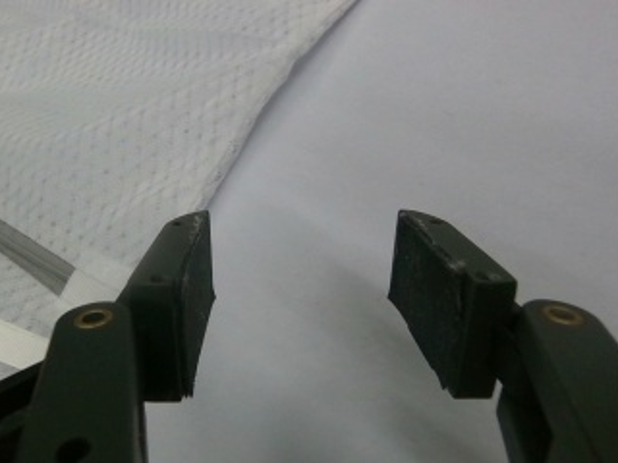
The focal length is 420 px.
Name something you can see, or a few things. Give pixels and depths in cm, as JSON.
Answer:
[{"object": "bag", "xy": [64, 124], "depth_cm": 19.6}]

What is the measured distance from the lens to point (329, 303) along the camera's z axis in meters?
0.13

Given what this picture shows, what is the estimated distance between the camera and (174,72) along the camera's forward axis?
19.9 centimetres

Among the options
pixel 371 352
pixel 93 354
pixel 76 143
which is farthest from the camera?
pixel 76 143

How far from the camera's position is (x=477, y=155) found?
15.2 centimetres

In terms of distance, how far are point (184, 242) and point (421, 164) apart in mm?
100

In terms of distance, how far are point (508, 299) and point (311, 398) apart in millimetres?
69

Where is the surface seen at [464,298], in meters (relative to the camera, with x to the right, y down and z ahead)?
(0.026, 0.011, 0.074)

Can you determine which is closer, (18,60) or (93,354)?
(93,354)

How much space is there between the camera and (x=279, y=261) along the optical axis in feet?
0.47

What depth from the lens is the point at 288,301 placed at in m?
0.14

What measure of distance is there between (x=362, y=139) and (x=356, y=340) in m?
0.08

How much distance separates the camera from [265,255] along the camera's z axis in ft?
0.48

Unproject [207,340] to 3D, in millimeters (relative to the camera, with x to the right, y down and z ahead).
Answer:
(-33, 35, 134)

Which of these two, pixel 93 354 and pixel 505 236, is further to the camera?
pixel 505 236

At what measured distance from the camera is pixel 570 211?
13.7 cm

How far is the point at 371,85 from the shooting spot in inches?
6.96

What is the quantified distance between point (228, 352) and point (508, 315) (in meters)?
0.09
